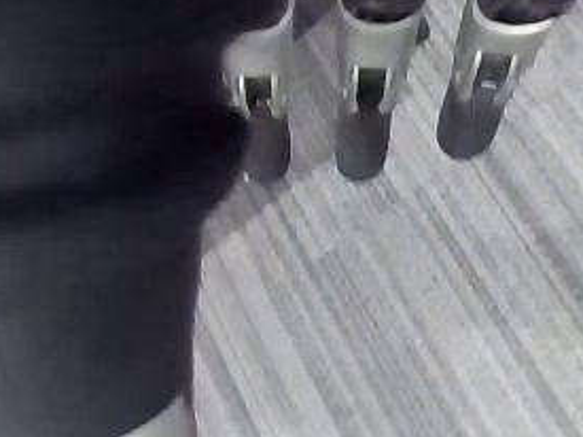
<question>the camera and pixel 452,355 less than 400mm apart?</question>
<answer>no</answer>
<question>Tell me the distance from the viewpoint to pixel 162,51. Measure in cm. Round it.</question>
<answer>about 5cm</answer>
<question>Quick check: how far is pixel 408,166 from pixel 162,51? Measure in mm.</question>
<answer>about 671mm</answer>
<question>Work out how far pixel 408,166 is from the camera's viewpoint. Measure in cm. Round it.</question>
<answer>about 71cm</answer>
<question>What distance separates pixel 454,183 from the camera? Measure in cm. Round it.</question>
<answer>about 68cm</answer>
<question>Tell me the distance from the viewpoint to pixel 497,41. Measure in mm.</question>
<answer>about 132mm</answer>
